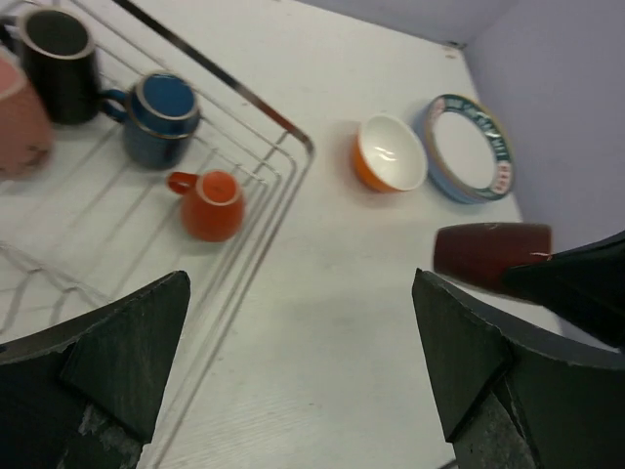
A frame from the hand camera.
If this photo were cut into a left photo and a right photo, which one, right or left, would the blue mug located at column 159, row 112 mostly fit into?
Left.
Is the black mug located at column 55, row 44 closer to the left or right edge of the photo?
Left.
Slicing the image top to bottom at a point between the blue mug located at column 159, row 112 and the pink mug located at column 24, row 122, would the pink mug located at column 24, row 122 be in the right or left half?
Left.
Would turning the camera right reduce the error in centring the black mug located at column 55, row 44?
No.
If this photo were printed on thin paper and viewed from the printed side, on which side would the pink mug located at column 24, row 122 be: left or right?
Left.
